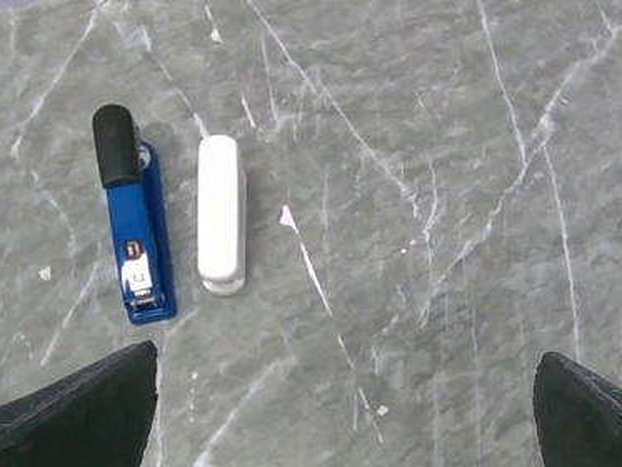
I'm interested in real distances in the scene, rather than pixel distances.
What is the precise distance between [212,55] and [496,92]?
24.4 cm

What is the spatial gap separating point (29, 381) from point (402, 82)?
0.369 m

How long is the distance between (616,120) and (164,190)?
0.376m

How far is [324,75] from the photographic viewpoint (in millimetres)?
567

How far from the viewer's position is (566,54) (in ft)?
1.896

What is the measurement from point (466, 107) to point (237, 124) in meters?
0.190

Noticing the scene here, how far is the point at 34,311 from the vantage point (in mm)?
467

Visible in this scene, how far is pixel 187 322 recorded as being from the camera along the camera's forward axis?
0.460 meters

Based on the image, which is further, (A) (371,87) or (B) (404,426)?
(A) (371,87)

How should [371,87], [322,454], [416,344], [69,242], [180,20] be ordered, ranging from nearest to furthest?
[322,454]
[416,344]
[69,242]
[371,87]
[180,20]

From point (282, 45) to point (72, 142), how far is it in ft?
0.632

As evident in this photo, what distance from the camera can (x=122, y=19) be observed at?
1.975 ft

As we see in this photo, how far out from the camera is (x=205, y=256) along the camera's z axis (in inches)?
17.41

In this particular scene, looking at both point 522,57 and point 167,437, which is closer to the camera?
point 167,437

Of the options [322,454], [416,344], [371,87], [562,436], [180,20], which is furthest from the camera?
[180,20]

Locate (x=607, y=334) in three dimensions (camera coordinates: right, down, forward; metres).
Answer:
(0.213, 0.072, 0.447)

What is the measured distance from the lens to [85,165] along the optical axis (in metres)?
0.526

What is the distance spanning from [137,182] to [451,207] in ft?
0.754

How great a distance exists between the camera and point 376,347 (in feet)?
1.466

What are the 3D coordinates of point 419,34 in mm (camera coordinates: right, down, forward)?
(98, -177, 590)

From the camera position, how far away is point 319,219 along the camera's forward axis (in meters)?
0.498

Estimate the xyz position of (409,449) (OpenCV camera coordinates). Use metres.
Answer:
(0.064, 0.140, 0.412)

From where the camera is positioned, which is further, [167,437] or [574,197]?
[574,197]
